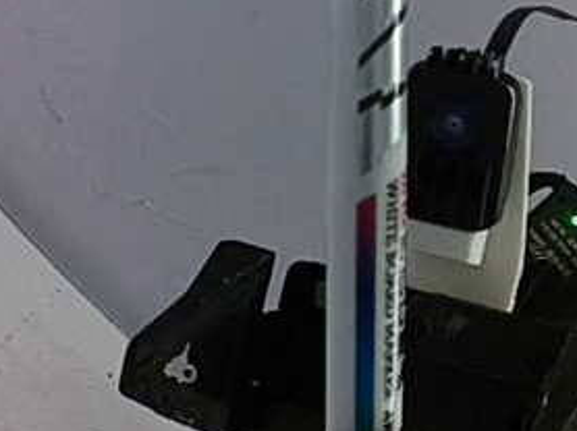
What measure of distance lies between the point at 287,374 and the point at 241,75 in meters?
0.46

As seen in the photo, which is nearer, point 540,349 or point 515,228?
point 540,349

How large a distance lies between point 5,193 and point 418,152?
2.013 feet

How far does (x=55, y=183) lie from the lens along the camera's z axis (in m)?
0.72

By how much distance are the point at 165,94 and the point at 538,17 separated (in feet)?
1.19

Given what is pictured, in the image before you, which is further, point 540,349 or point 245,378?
point 245,378

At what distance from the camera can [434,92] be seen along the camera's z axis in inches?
8.00

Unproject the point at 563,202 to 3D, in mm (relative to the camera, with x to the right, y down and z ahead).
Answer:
(114, -4, 279)

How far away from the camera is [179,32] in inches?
26.05

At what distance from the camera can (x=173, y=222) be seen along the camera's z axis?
2.331ft

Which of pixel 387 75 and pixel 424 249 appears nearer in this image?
pixel 387 75

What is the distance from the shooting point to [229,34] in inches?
25.73

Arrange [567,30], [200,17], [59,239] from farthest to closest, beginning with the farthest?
1. [59,239]
2. [200,17]
3. [567,30]

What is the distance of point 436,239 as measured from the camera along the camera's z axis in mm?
217

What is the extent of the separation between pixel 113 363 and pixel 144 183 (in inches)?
7.17

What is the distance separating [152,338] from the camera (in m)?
0.18

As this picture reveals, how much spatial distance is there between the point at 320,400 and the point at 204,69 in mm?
486

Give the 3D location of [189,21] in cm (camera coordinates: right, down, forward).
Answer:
(-9.7, -18.4, 65.7)

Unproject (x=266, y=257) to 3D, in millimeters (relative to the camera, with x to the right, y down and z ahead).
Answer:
(-7, 14, 228)

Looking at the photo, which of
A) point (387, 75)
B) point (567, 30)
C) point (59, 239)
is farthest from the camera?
point (59, 239)

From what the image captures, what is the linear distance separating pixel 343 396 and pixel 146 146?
63.2 centimetres

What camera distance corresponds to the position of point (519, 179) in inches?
8.37

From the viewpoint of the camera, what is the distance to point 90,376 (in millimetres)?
629
